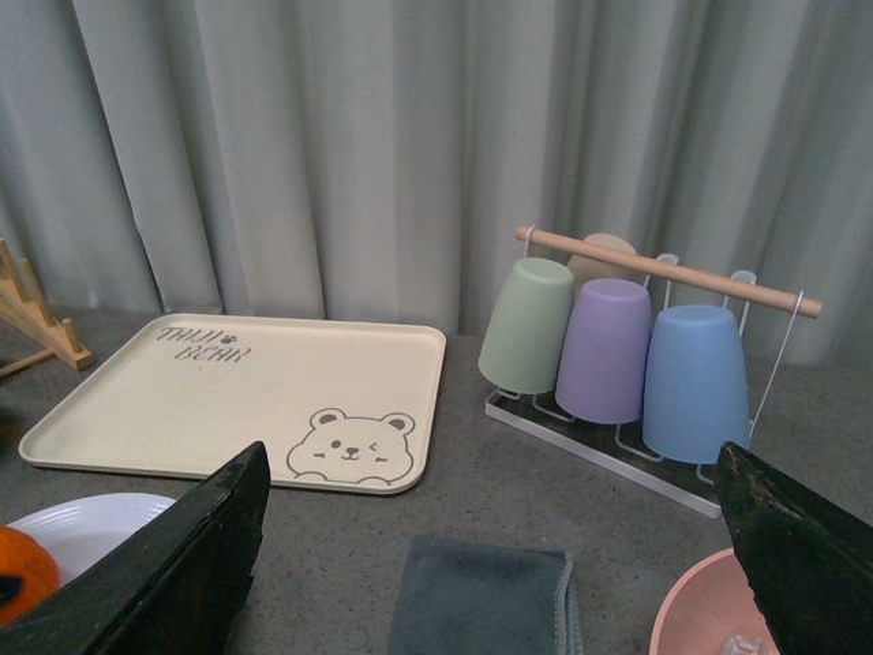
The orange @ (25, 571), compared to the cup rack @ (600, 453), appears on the left side in the image.
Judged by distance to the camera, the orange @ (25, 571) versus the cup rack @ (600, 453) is closer.
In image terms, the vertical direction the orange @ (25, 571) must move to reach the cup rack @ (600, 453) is up.
